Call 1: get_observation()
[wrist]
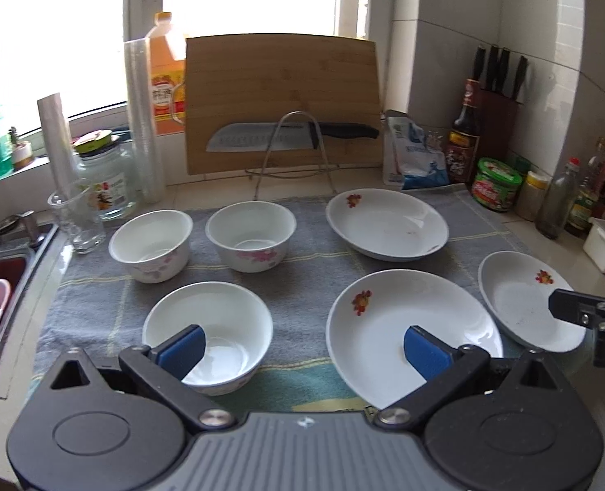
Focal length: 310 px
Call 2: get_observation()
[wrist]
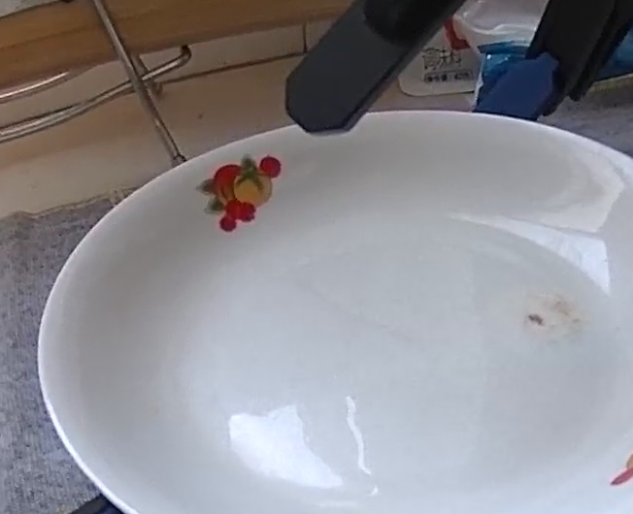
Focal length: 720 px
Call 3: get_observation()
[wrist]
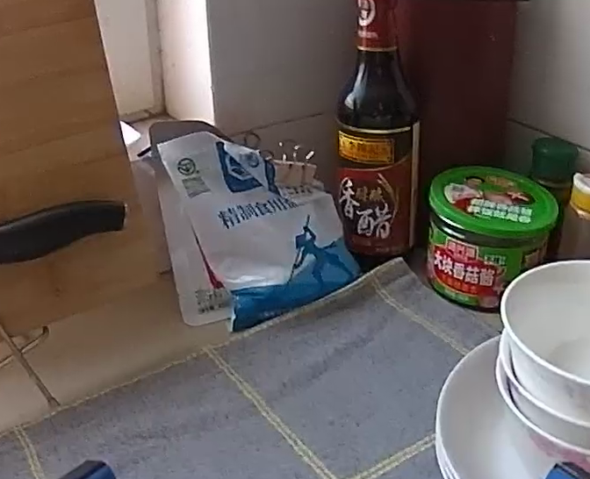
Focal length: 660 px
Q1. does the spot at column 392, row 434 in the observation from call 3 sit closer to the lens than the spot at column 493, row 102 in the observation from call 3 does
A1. yes

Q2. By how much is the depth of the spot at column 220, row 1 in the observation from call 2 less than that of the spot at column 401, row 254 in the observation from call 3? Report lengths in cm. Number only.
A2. 25.0

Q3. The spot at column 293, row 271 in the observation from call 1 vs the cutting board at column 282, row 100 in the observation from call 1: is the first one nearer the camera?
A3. yes

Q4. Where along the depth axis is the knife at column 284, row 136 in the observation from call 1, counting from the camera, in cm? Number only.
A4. 48.8

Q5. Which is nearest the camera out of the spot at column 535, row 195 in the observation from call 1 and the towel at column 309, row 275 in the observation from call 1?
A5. towel at column 309, row 275 in the observation from call 1

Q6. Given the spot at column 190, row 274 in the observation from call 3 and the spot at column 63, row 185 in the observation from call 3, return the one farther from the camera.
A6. spot at column 190, row 274 in the observation from call 3

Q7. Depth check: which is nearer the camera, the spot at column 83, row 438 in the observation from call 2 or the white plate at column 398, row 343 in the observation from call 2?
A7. spot at column 83, row 438 in the observation from call 2

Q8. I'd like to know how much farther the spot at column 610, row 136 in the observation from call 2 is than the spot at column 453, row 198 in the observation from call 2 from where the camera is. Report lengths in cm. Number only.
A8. 9.0

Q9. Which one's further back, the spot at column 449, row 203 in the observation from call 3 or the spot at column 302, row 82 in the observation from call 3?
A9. spot at column 302, row 82 in the observation from call 3

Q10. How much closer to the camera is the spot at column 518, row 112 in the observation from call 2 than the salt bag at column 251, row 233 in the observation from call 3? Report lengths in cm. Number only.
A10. 26.2

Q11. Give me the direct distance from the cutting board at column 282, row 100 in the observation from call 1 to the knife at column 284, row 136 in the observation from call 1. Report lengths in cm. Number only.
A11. 6.6

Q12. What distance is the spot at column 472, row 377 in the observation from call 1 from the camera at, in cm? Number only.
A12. 7.3

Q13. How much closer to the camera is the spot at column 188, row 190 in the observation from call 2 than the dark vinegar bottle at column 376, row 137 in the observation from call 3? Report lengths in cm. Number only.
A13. 28.6

